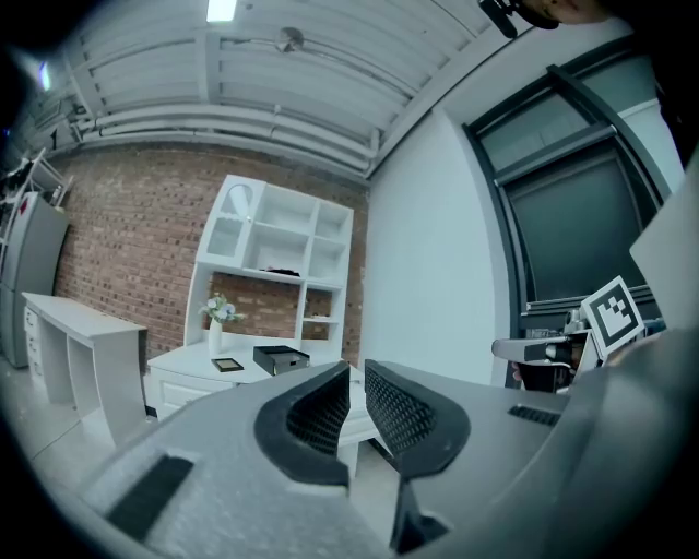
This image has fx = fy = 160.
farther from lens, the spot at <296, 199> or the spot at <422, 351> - the spot at <296, 199>
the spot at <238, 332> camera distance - 1.044 metres
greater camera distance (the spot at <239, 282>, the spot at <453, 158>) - the spot at <239, 282>
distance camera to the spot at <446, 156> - 0.850 metres
